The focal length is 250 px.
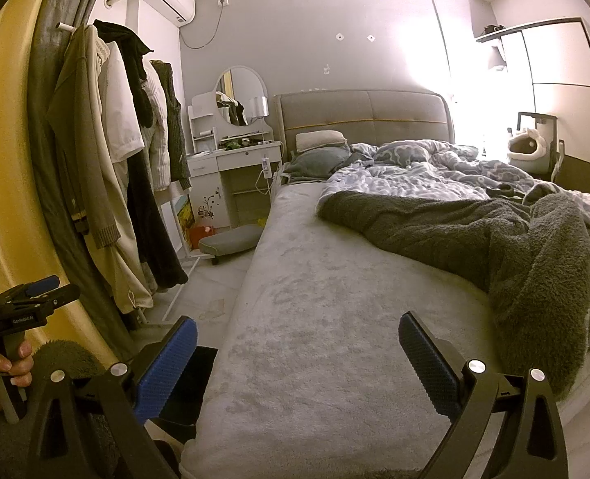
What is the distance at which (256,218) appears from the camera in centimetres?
208.6

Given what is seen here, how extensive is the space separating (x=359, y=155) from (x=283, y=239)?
3.265 ft

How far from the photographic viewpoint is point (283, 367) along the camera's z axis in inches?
11.50

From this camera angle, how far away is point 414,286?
40.4 cm

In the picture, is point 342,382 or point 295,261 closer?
point 342,382

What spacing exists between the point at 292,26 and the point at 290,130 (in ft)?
3.379

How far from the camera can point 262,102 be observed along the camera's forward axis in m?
1.701

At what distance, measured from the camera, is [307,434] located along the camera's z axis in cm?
20.0

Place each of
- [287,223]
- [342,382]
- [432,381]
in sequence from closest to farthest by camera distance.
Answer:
[432,381] < [342,382] < [287,223]

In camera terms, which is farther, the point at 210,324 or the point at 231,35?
the point at 231,35

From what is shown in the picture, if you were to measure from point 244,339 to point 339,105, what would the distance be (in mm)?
1892

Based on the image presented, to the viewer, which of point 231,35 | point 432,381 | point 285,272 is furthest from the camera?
point 231,35

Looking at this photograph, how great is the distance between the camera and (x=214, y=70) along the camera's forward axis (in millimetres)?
1739

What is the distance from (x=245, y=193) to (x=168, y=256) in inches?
51.46

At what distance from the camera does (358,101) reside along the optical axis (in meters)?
1.745

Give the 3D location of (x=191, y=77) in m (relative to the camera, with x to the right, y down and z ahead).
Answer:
(-0.912, -1.435, 1.749)

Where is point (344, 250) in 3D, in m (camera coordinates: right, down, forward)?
(0.114, 0.024, 0.572)

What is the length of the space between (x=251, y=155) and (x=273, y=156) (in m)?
0.160

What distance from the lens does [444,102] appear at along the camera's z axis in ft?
5.628

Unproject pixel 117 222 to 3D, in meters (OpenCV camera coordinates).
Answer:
(-0.542, -0.053, 0.629)

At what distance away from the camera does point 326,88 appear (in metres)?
1.830

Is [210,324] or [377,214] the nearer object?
[377,214]

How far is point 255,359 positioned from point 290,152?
1723 mm
